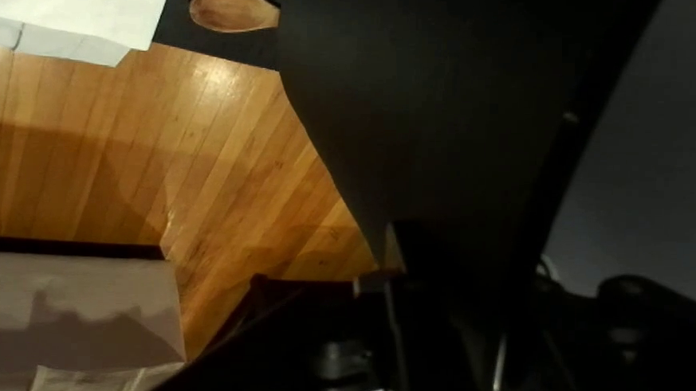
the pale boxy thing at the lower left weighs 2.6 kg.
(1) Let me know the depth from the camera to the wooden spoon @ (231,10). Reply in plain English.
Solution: Looking through the camera, the wooden spoon @ (231,10) is about 1.8 feet away.
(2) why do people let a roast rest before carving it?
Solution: resting helps the meat hold onto its juices when it's cut.
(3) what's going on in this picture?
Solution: it's a tilted view of a shiny plank floor with a large black surface, some white sheets and a brown rounded object near the top, a pale boxy thing at the lower left, and dark gripper parts along the bottom.
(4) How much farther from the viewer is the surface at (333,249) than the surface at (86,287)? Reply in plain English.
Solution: From the camera, the surface at (333,249) is more distant than the surface at (86,287) by 2.1 feet.
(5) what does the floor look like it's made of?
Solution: it looks like it's made of wood planks.
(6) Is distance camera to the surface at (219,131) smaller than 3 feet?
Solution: No
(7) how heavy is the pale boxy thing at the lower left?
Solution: 2.6 kg
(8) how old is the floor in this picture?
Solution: i can't tell how old the floor is from a photo.
